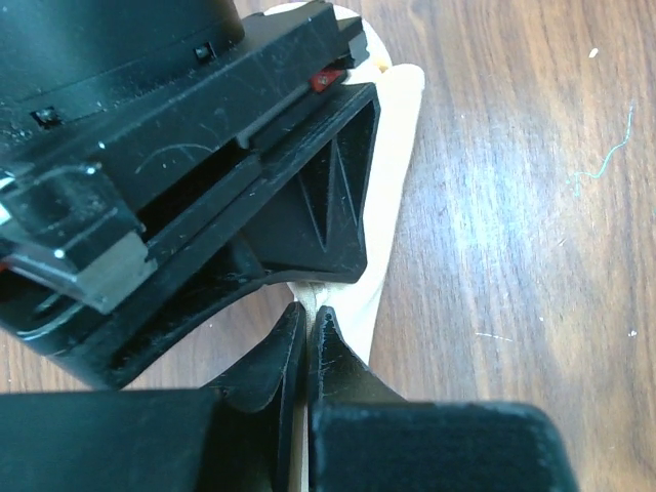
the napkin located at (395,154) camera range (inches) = 7.5
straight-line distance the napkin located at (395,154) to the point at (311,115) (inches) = 3.8
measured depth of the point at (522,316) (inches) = 8.3
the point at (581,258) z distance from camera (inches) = 8.3
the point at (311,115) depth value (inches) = 3.9
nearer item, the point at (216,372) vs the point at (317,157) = point at (317,157)
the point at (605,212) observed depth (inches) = 8.3
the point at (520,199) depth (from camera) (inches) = 8.4
